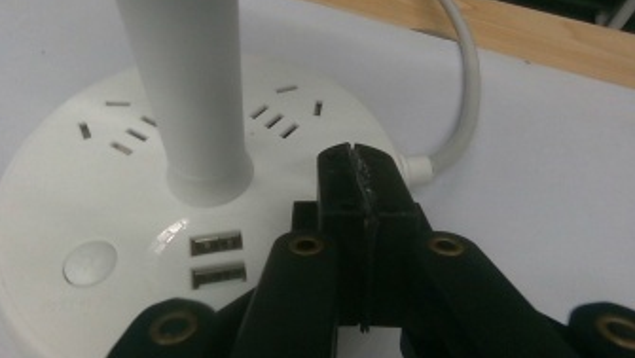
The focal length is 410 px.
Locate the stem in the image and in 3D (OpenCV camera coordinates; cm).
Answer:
(179,55), at (-2.6, -2.3, 7.6)

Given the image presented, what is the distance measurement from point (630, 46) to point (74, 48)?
33.8cm

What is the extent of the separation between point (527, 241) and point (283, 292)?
0.392 ft

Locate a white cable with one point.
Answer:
(471, 76)

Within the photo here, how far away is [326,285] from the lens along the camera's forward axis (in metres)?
0.063

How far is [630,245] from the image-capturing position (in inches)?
6.02

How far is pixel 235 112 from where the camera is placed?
9.6 cm

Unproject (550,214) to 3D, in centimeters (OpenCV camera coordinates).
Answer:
(8.8, 1.4, 15.8)

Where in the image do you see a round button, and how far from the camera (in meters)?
[90,264], 0.100 meters

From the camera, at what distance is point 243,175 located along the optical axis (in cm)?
11.3

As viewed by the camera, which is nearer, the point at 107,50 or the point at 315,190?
the point at 315,190

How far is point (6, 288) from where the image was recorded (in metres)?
0.095

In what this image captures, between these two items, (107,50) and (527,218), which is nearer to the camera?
(527,218)

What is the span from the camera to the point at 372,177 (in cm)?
8.9

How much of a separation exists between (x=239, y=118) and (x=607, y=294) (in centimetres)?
13.4

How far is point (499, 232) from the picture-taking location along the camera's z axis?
0.151 meters

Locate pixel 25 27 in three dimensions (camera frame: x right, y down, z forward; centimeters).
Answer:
(-14.5, -7.5, 19.7)

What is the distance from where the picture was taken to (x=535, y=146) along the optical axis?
179mm

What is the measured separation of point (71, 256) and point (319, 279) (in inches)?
2.78

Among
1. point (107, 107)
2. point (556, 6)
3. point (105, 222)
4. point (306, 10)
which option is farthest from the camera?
point (556, 6)
